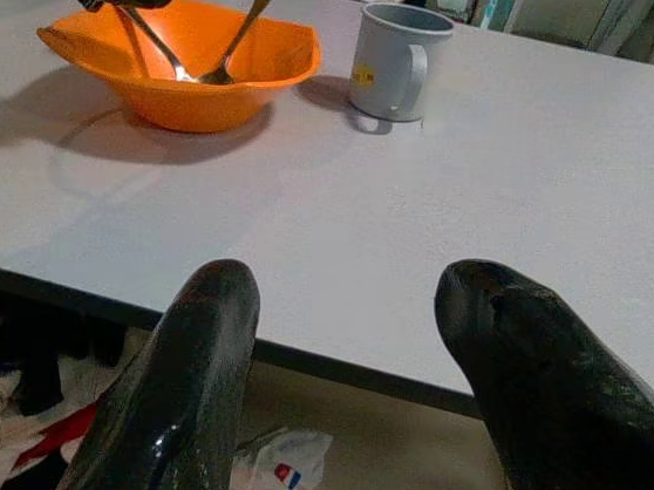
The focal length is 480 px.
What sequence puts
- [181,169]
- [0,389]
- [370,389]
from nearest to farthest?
1. [370,389]
2. [181,169]
3. [0,389]

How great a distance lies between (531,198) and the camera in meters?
0.355

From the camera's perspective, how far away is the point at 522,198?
0.352 m

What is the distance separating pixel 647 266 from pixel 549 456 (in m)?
0.301

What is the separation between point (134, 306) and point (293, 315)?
75mm

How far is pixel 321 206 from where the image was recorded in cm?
30.5

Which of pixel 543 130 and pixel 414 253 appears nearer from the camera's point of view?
pixel 414 253

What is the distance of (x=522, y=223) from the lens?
0.328 metres

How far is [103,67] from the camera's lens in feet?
1.097

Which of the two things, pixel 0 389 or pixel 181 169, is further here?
pixel 0 389

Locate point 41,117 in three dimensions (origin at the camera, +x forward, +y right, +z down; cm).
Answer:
(32.7, -20.3, -9.0)

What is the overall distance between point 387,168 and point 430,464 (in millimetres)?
722

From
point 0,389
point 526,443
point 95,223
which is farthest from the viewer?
point 0,389

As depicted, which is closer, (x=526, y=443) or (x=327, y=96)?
(x=526, y=443)

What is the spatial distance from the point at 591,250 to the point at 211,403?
0.318 m

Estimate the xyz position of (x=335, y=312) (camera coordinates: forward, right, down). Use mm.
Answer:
(236, 4, 33)

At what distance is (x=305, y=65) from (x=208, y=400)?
0.337 metres

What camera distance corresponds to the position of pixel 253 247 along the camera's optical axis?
0.263 meters

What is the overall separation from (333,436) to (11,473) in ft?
1.698

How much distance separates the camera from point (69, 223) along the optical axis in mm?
253

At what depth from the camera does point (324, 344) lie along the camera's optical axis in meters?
0.220

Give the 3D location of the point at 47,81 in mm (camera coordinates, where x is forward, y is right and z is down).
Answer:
(365, -222, -130)

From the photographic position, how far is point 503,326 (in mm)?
76
